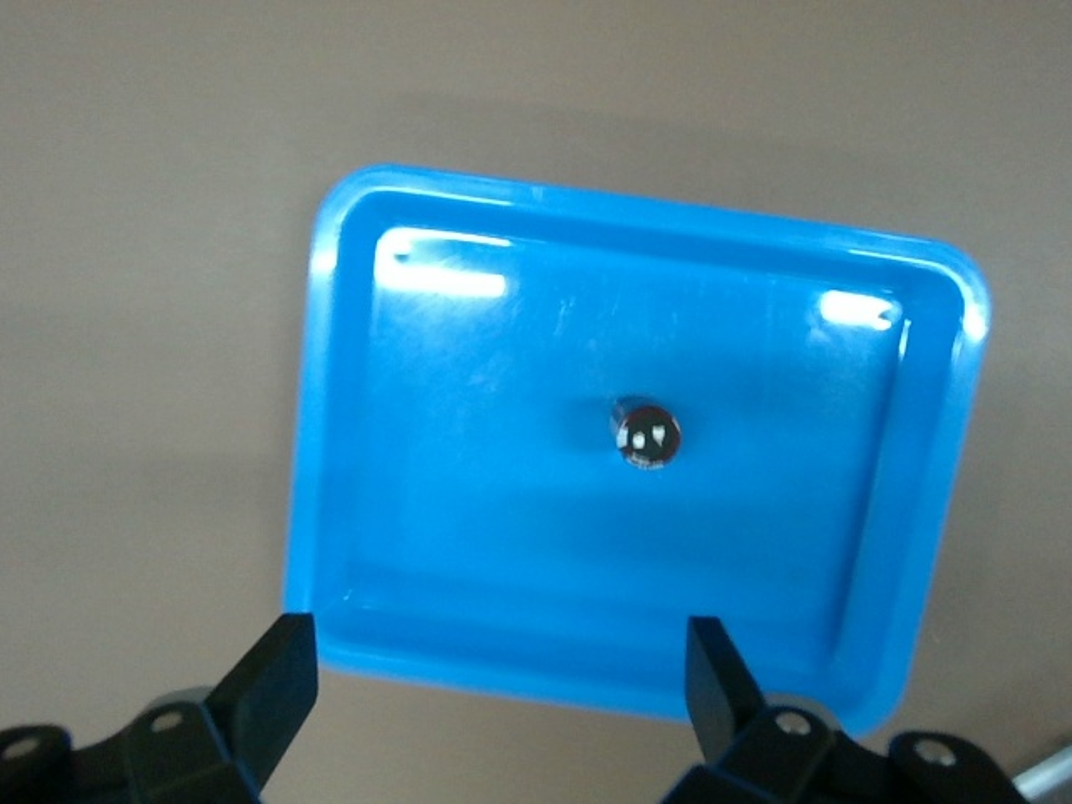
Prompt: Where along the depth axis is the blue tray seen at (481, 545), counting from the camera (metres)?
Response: It's about 0.367 m away.

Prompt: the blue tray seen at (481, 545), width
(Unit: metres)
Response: It measures about 0.333 m.

